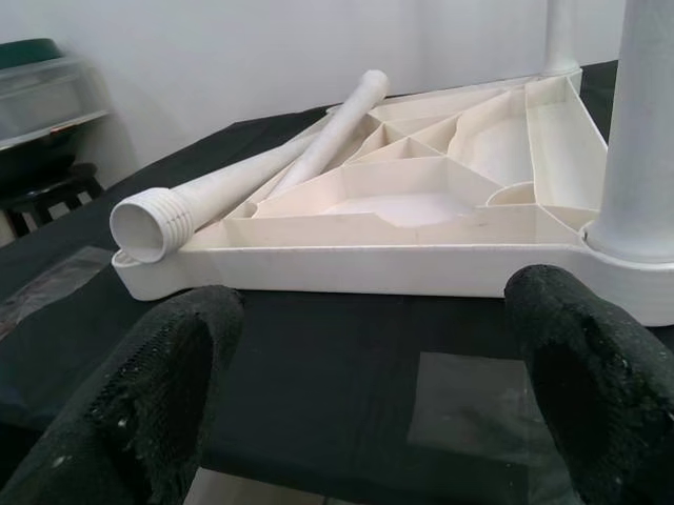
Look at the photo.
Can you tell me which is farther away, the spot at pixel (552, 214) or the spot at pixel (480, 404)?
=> Farther: the spot at pixel (552, 214)
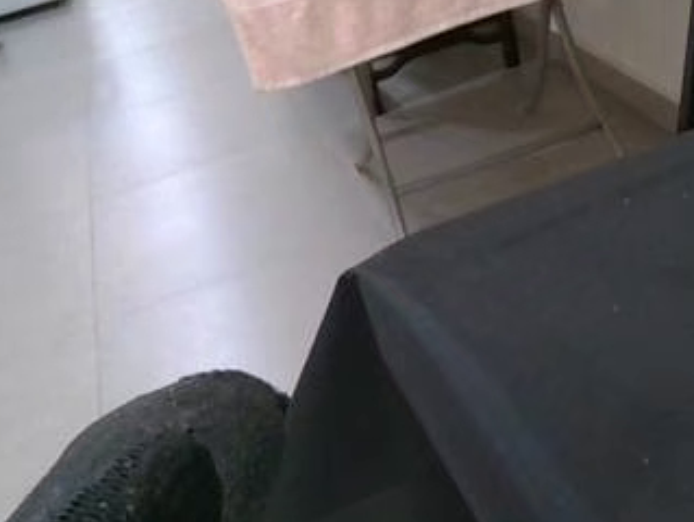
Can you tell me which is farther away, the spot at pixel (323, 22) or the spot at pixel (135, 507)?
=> Farther: the spot at pixel (323, 22)
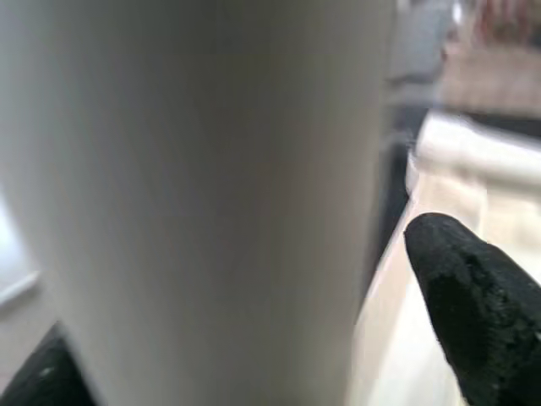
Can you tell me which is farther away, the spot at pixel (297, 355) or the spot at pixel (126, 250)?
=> Farther: the spot at pixel (297, 355)
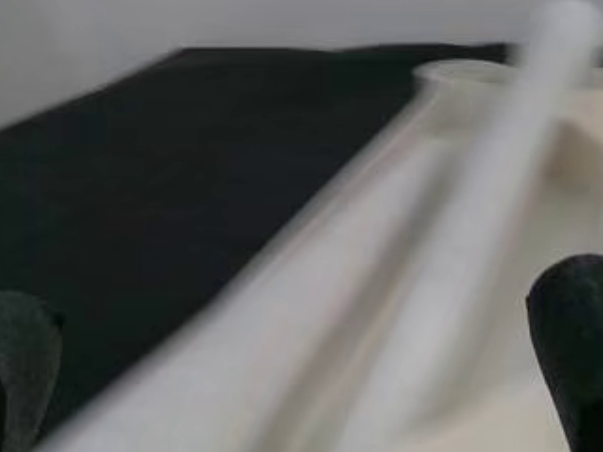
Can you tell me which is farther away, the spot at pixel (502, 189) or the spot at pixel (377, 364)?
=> Farther: the spot at pixel (502, 189)
